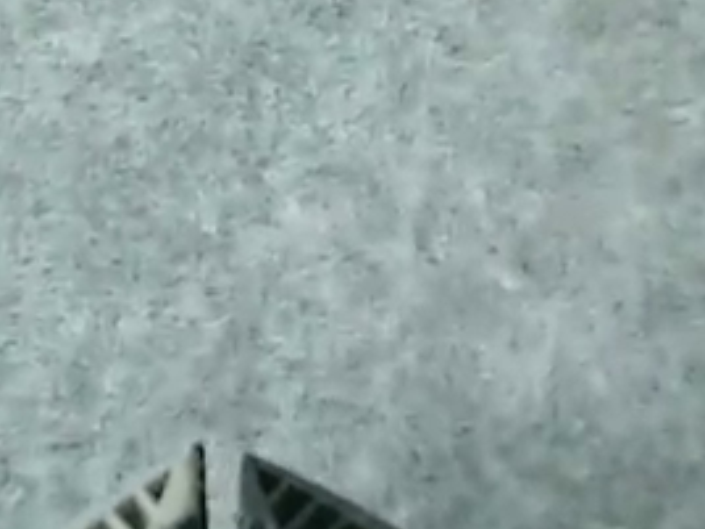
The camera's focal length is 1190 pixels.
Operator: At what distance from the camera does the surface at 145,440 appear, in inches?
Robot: 8.3 inches.
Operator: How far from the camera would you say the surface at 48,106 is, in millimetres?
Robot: 236 millimetres.
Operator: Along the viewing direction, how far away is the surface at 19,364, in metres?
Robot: 0.219 metres.
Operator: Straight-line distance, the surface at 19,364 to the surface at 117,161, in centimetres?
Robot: 4.3 centimetres.
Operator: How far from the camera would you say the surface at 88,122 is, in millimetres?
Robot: 234 millimetres.
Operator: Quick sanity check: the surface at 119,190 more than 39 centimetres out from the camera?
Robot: Nope.
